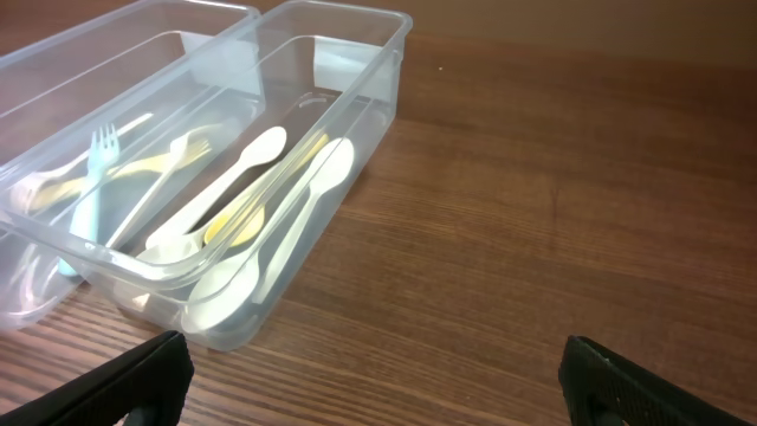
**Is the gripper to the left of the pale blue fork at (107, 147) in the image? Reply YES or NO.**
NO

**In this image, how far are the gripper's fingertips from the white spoon at (264, 148) (inches)? Leave out the unit.**
11.8

**How far forward along the gripper's pointing direction does the pale blue fork at (107, 147) sit relative to the gripper's fingertips (inches)? Leave out the unit.**
7.1

